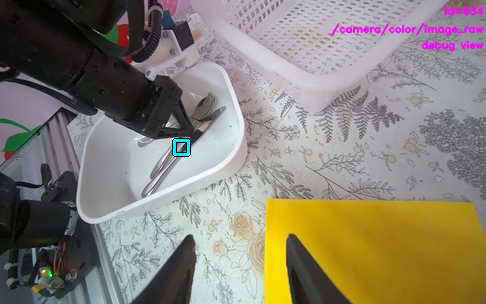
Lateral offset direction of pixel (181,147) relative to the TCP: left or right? Left, I think.
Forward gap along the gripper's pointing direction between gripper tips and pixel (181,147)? It's 19.6 cm.
